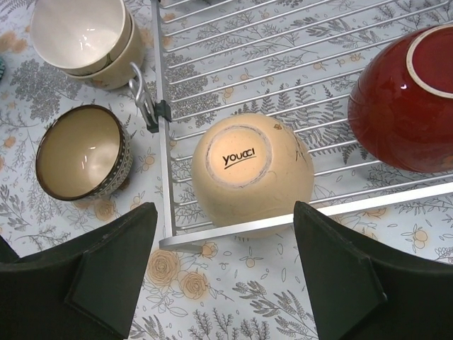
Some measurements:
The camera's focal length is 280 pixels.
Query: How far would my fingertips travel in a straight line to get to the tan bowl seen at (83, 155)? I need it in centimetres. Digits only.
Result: 27.0
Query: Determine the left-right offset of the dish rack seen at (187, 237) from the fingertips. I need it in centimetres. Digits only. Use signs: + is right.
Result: -2.8
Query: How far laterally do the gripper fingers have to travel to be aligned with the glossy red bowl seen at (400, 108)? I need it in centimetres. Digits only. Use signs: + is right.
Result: 12.5
